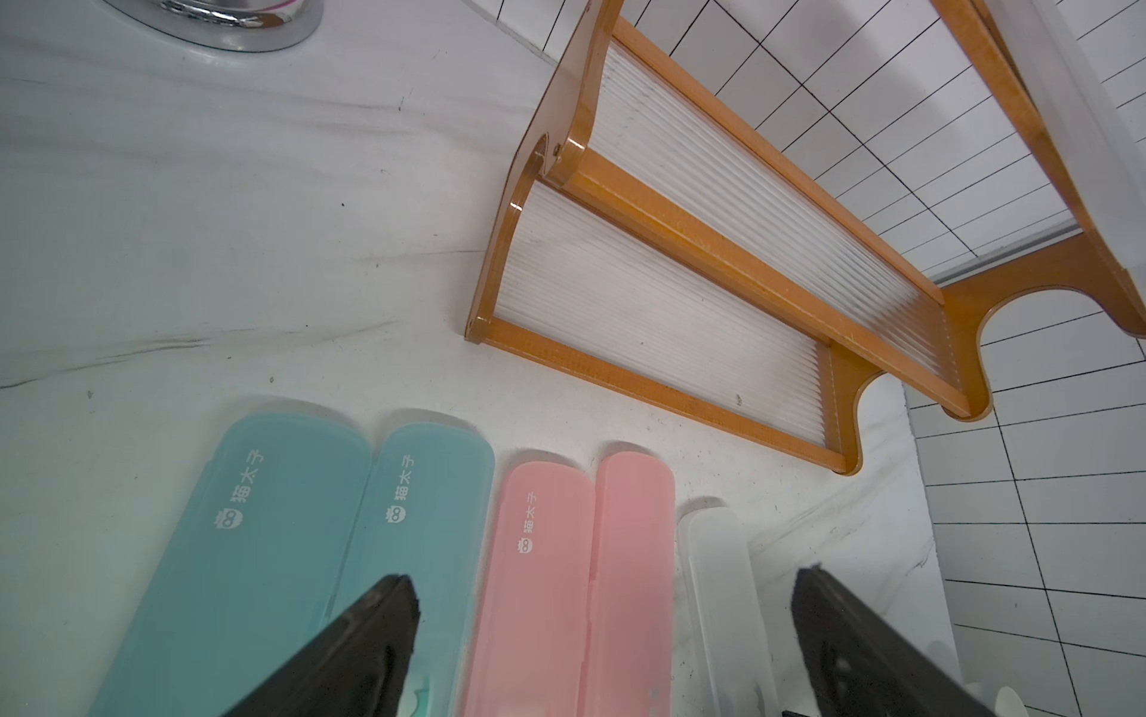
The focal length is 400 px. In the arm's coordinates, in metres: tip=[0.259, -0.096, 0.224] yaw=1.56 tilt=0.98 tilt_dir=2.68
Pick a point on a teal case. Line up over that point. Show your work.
Teal case: at (419, 529)
Going straight down, the gripper lands at: (417, 551)
Offset right in the picture ≈ 0.000 m
Offset up in the picture ≈ 0.012 m
Picture right, in the arm's axes = (cos(yaw), sin(yaw)) = (cos(1.56), sin(1.56)) = (0.011, 1.000)
Picture up, in the arm's axes = (-sin(yaw), cos(yaw)) = (-1.000, 0.011)
Move = offset right * picture right + offset up * picture up = 0.000 * (0.011, 1.000) + 0.012 * (-1.000, 0.011) = (-0.012, 0.000) m
Target = tip + move = (0.259, -0.096) + (-0.012, 0.000) = (0.247, -0.096) m
Length of the move = sqrt((-0.012)^2 + 0.000^2) = 0.012 m
Lined up before moving (within 0.02 m)? 0.012 < 0.02, so yes
